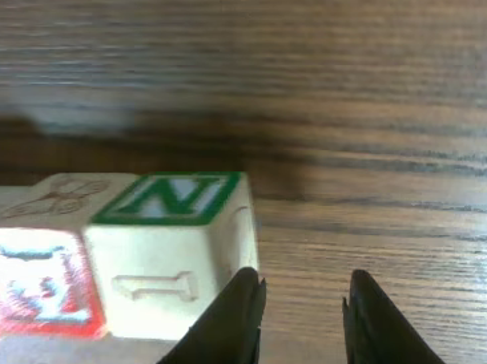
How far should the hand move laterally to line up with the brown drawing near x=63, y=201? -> Left by 6 centimeters.
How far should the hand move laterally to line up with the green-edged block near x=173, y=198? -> Left by 3 centimeters.
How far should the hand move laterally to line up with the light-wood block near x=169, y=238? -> Left by 3 centimeters.
